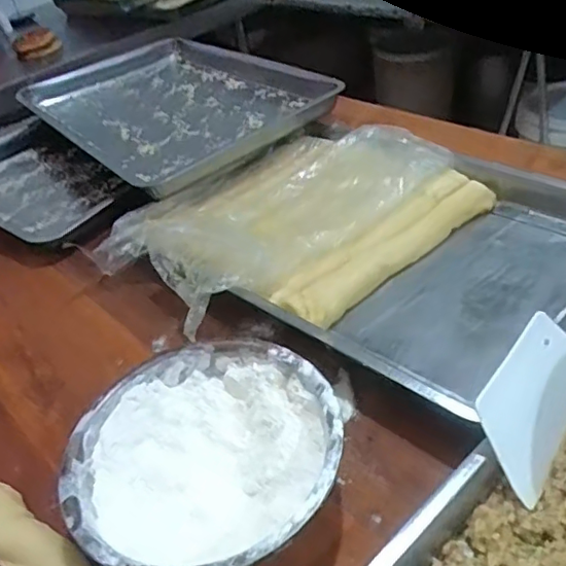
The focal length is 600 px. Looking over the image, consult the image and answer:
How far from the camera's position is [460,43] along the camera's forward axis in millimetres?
2148

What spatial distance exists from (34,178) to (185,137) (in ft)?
0.971

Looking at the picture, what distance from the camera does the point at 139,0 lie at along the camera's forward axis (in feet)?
5.159

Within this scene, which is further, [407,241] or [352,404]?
[407,241]

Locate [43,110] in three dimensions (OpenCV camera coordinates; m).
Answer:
(-0.453, -0.326, 1.139)

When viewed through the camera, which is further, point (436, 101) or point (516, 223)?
point (436, 101)

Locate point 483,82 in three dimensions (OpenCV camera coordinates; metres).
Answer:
(0.747, -0.747, 2.245)

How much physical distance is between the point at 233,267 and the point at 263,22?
154.2 cm

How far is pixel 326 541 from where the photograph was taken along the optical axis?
49.1 cm

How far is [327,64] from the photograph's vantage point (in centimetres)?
222.0

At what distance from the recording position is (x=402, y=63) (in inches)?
91.14

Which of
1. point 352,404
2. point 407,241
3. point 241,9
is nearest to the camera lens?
point 352,404

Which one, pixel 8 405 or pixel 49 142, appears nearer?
pixel 8 405

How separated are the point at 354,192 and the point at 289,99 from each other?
33.2 cm

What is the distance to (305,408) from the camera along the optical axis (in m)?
0.527

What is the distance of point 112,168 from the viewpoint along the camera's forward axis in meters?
0.913

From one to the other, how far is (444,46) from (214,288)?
1.872m

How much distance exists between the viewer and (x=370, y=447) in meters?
0.553

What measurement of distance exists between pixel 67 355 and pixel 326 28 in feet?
5.827

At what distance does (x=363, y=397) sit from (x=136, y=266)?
37.5 centimetres

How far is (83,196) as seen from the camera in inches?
42.77

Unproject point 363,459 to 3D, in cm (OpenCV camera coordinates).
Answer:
(7.3, 16.0, 54.4)

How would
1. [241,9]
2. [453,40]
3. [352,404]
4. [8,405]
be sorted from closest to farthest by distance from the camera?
1. [352,404]
2. [8,405]
3. [241,9]
4. [453,40]
